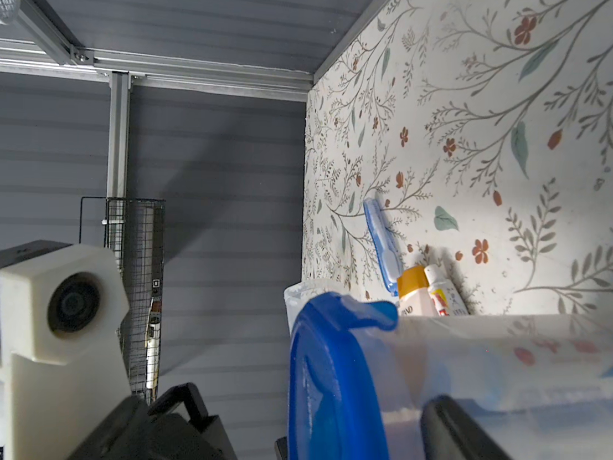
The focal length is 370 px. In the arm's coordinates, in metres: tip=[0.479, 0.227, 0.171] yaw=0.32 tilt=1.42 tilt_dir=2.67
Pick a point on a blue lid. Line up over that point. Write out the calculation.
Blue lid: pixel (324, 345)
Where the gripper would land: (341, 415)
Gap right in the picture ≈ -0.010 m
Gap up in the picture ≈ 0.016 m
Picture right, in the arm's axes = (cos(yaw), sin(yaw)) = (cos(0.32), sin(0.32)) = (0.949, 0.315)
Picture up, in the arm's axes = (-sin(yaw), cos(yaw)) = (-0.315, 0.949)
Move = gap right · picture right + gap up · picture up = -0.010 · (0.949, 0.315) + 0.016 · (-0.315, 0.949) = (-0.015, 0.012) m
Target = tip + move = (0.479, 0.227) + (-0.015, 0.012) = (0.464, 0.239) m
Length of the move = √((-0.015)² + 0.012²) = 0.019 m
Lined up already (within 0.02 m)? 0.019 < 0.02, so yes
